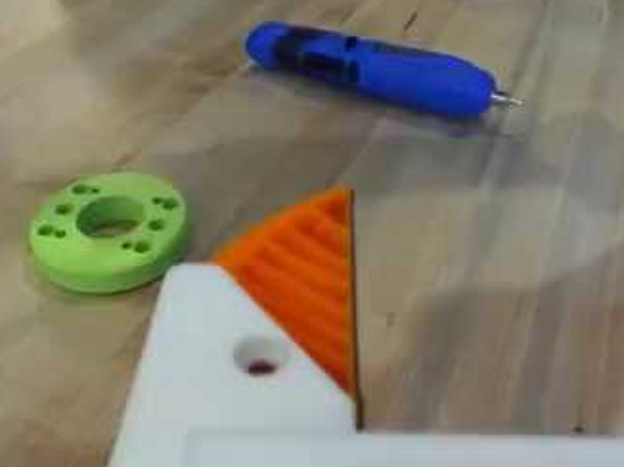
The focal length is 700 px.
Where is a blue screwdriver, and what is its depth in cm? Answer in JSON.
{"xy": [435, 83], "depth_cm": 51.6}
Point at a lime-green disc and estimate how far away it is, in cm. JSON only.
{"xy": [108, 230], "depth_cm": 42.1}
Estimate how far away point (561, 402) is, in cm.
33.8
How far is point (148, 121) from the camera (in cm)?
52.0
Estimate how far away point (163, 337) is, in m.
0.14
